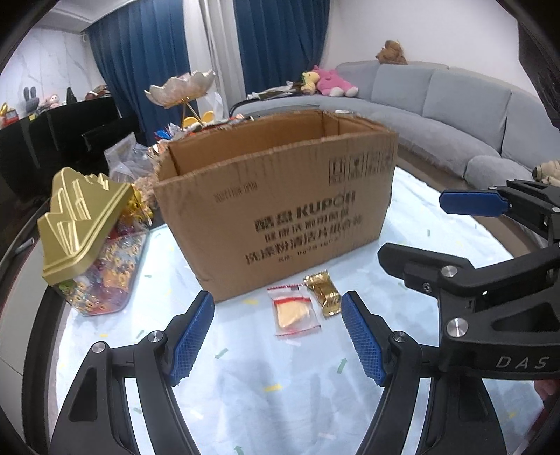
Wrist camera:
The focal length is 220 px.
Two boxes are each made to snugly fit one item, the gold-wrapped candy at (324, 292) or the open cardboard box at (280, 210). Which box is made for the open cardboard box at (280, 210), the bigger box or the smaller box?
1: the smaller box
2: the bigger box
2
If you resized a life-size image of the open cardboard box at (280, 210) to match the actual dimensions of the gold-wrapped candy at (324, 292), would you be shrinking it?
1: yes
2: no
1
